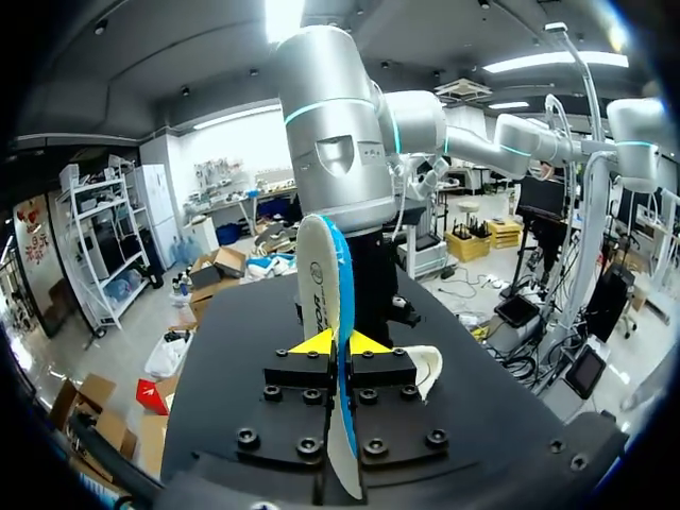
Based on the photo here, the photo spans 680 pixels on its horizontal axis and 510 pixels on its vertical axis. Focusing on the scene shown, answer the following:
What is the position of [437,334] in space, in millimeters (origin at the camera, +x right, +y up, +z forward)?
(213, -190, 447)

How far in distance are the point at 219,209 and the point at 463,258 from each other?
4318mm

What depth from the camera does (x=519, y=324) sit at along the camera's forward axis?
0.82 m

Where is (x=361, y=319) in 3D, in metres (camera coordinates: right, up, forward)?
(0.021, -0.074, 0.231)

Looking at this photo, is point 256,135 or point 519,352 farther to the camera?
point 256,135

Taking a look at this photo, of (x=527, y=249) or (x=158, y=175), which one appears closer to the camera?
(x=527, y=249)

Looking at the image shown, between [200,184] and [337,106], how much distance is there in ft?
16.84

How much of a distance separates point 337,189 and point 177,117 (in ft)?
16.90

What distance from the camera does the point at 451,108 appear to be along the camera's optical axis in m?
4.65

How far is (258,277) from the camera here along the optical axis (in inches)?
51.44

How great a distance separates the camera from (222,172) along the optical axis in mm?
4148

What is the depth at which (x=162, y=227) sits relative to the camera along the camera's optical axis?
117.49 inches

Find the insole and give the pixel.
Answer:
(319, 267)

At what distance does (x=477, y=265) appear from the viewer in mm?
2066

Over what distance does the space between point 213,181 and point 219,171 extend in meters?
0.25

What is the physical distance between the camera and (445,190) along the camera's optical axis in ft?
7.29

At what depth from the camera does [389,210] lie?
8.10 inches

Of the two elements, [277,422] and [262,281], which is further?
[262,281]
